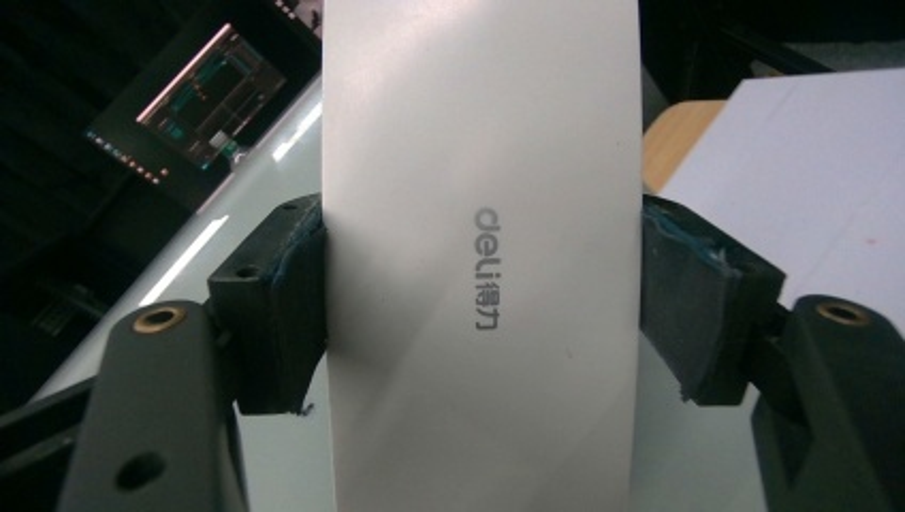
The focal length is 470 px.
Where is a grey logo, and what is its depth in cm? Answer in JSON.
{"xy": [487, 274], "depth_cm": 9.8}
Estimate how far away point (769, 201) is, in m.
0.343
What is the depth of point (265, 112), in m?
1.374
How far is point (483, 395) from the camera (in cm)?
9.9
